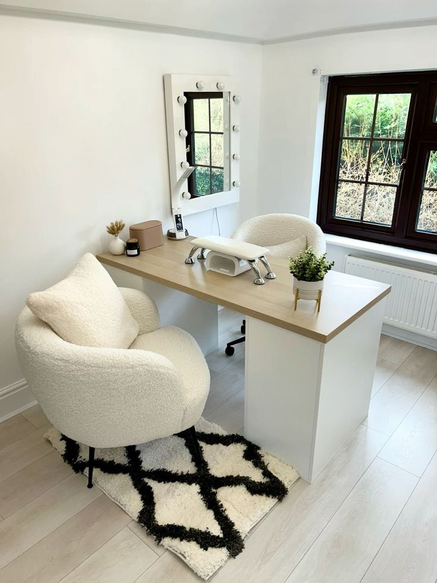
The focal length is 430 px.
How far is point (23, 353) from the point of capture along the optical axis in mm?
1581

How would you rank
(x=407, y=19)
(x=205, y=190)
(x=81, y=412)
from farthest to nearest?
1. (x=205, y=190)
2. (x=407, y=19)
3. (x=81, y=412)

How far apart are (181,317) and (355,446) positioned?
1.21 meters

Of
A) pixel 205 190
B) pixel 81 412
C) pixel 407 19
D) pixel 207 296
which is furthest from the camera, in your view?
pixel 205 190

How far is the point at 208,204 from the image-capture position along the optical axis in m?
3.04

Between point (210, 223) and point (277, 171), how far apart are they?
0.68 metres

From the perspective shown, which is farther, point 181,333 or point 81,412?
point 181,333

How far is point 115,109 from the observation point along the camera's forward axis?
2.39 metres

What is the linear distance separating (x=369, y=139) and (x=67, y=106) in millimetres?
1984

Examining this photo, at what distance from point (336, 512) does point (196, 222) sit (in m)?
2.05

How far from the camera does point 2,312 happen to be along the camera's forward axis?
7.25 ft

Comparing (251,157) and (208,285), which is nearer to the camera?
(208,285)

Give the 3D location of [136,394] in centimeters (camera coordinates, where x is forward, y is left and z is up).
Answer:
(158, 30, -38)

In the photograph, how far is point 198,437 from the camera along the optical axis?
213cm

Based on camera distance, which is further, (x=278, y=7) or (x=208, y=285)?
(x=278, y=7)

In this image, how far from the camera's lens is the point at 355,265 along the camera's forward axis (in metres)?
3.07

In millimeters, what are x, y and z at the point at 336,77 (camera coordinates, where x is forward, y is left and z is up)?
(2988, -817, 1474)

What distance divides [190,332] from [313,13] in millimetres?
2064

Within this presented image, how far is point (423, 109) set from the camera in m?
2.71

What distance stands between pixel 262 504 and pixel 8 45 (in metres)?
2.26

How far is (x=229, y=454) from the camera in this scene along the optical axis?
2027 millimetres

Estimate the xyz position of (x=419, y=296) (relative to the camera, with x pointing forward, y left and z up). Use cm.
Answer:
(282, -131, -3)

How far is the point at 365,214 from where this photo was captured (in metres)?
3.18
